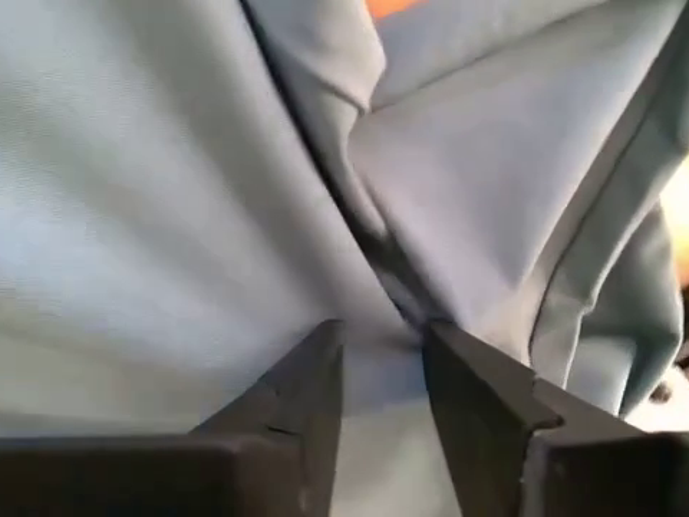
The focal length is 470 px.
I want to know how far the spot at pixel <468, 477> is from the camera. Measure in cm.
7.9 cm
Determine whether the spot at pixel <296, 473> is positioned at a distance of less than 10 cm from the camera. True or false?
True
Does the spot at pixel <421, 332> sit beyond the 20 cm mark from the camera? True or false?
False
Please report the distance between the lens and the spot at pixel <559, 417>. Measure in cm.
6.2 cm
